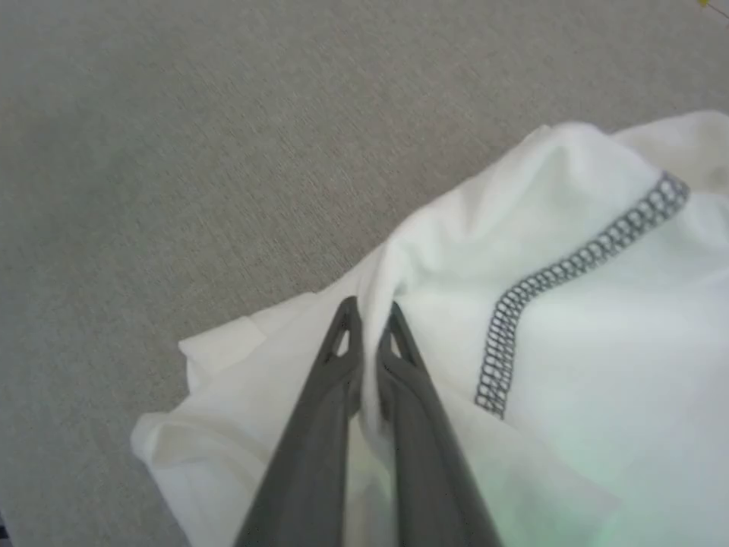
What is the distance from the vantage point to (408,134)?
0.17 metres

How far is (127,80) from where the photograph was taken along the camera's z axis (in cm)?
19.6

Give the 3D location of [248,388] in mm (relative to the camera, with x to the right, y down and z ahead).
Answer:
(-38, 38, 123)

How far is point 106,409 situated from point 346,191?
132 millimetres

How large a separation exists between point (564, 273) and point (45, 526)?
0.21 meters

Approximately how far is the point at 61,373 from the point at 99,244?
5.8 centimetres

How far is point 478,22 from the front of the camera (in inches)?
8.02

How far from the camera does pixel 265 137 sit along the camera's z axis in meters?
0.18

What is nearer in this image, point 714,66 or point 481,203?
point 481,203

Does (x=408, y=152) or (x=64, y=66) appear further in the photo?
(x=64, y=66)

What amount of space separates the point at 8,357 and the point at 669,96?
0.34m

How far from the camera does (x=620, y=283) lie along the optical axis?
13.1cm

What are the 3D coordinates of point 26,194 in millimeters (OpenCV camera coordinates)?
(-170, -40, 178)

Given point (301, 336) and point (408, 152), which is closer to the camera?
point (301, 336)

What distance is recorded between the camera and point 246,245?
158mm

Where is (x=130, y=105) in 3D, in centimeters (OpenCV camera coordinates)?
(-12.2, -8.8, 19.0)

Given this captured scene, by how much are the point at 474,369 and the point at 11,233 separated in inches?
8.67

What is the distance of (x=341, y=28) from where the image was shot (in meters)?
0.20

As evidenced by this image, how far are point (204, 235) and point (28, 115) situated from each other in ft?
0.46

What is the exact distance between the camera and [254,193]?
16.6cm

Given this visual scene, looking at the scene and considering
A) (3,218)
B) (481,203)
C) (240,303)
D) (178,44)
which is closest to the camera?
(481,203)

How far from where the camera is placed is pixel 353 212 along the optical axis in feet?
0.53

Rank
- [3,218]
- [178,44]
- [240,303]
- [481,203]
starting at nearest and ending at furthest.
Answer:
[481,203] → [240,303] → [3,218] → [178,44]
